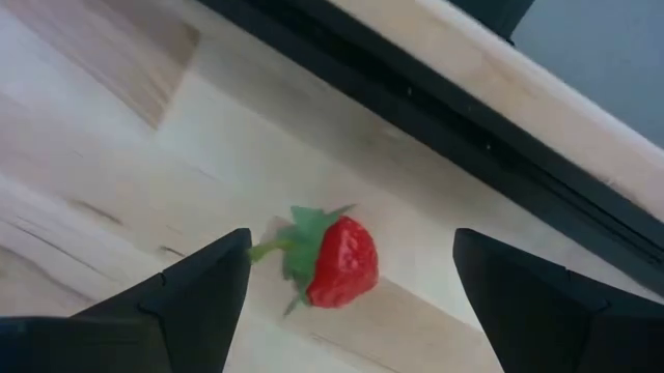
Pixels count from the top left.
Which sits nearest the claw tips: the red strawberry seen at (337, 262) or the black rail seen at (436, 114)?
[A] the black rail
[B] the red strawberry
[B] the red strawberry

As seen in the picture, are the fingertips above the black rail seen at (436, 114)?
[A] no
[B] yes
[A] no

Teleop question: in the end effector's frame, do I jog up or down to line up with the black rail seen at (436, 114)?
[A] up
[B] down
[A] up

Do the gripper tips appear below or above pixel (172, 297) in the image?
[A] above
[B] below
[A] above

